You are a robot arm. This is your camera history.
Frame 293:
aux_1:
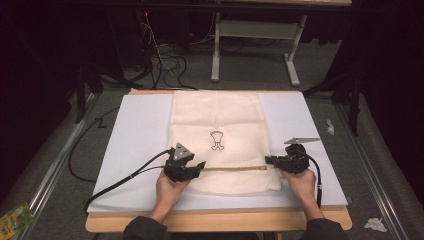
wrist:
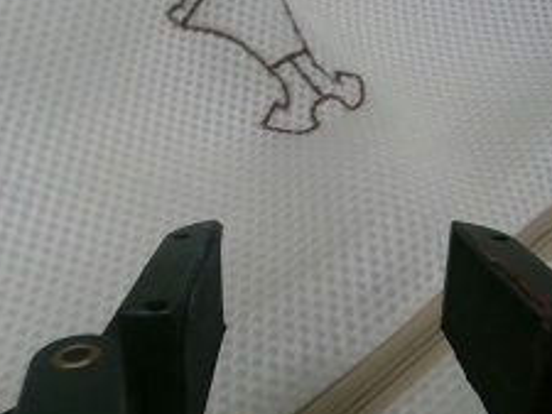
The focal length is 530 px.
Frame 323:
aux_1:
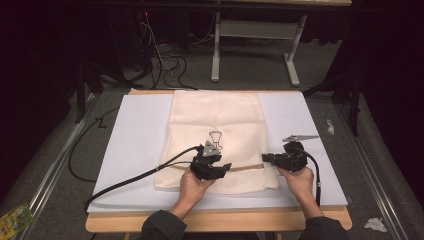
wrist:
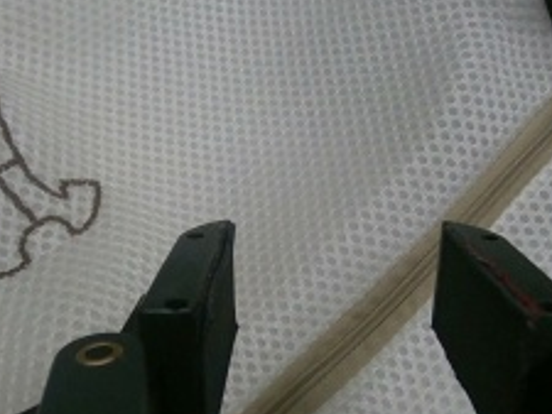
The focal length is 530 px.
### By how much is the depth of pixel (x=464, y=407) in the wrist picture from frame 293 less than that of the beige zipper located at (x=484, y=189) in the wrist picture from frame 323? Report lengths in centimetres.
4.0 cm.

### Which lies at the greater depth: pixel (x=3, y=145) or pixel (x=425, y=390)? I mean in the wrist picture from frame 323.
Pixel (x=3, y=145).

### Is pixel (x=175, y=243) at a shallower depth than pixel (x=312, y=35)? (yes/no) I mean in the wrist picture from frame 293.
Yes.

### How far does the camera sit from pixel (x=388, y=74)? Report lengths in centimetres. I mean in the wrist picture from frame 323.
Approx. 19.4 cm.

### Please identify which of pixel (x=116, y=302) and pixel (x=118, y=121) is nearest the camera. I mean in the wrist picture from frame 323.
Pixel (x=116, y=302).

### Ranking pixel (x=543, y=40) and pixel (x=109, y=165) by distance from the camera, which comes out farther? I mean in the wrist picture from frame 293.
Pixel (x=543, y=40).

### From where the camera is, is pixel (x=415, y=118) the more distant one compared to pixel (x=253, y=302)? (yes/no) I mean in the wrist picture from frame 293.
Yes.

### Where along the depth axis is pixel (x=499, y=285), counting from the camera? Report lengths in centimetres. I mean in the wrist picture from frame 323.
Approx. 7.9 cm.

